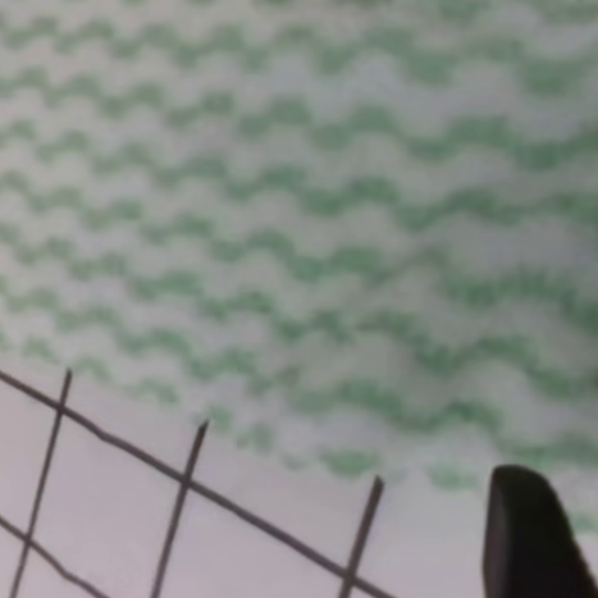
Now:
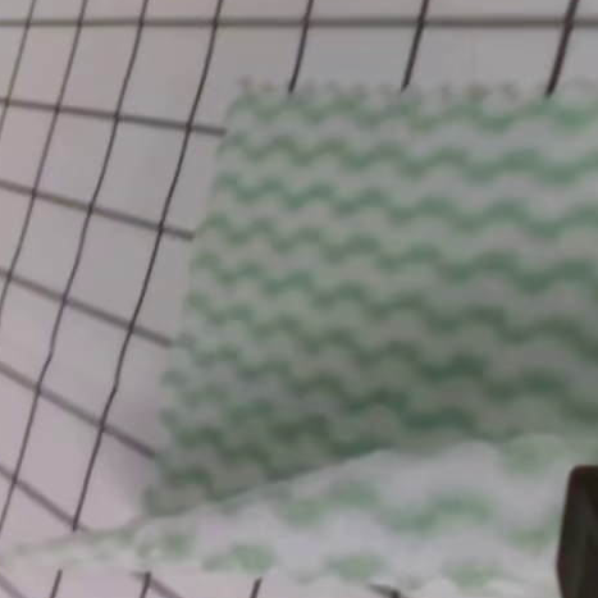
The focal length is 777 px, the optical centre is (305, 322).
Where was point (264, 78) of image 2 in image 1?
out of view
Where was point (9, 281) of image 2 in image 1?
out of view
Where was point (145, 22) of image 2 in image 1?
out of view
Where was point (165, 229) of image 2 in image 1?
out of view
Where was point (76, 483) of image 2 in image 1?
out of view
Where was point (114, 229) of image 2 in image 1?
out of view
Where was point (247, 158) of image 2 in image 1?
out of view
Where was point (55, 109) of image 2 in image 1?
out of view
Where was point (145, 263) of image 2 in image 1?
out of view
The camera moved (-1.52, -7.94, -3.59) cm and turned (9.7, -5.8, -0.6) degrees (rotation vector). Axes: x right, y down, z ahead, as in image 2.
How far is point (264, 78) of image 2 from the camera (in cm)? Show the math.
Same point in image 1: out of view, so can't triangulate
Depth by eye ≈ 27.6 cm
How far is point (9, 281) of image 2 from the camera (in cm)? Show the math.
Same point in image 1: out of view, so can't triangulate
Depth by eye ≈ 35.6 cm
